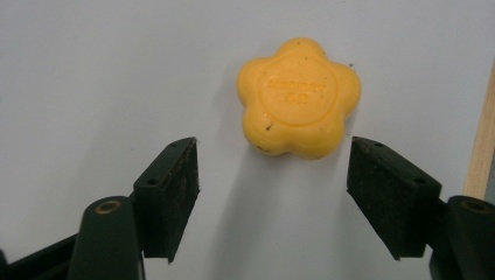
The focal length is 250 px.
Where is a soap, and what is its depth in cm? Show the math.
Pixel: (298, 97)
Edges: (239, 98), (358, 98)
Size in pixels = 358 - 239 = 119 px
Actual size ~ 5.9 cm
Distance = focal length * actual size / size in pixels = 250 * 5.9 / 119 = 12.4 cm
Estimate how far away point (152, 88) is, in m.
0.169
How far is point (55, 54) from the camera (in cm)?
18.4
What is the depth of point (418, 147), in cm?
14.1
